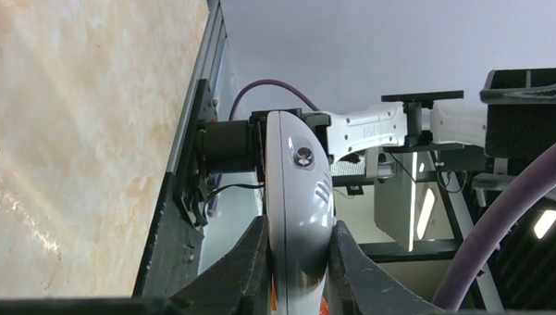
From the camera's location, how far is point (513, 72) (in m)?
0.266

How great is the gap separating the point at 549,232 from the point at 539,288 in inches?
19.64

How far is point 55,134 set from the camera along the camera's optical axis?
0.222 metres

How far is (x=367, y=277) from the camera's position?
90mm

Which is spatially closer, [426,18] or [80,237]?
[80,237]

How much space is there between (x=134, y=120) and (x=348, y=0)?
0.479m

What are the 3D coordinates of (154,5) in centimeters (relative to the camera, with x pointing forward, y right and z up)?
(38.7, -11.5, 14.2)

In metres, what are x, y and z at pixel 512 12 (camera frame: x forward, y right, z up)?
(0.678, 0.407, 0.251)

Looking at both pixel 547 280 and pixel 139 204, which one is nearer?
pixel 139 204

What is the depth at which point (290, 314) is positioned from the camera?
0.118 metres

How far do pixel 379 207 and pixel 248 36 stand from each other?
0.679 meters

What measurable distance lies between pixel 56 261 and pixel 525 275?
3.912 m

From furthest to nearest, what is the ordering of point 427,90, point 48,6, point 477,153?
1. point 477,153
2. point 427,90
3. point 48,6

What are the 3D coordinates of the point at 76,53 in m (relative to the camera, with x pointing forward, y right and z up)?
(0.247, -0.120, 0.062)

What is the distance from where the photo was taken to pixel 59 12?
9.19 inches

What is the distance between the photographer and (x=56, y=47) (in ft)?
0.753

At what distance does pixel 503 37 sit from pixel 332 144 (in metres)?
0.466

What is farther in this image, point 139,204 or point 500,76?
point 139,204

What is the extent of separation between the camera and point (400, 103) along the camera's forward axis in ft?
1.949

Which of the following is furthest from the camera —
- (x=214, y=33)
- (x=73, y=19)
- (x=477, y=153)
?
(x=477, y=153)

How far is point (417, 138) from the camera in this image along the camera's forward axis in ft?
2.005

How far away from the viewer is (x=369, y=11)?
2.253ft

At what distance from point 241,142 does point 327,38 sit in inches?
14.04
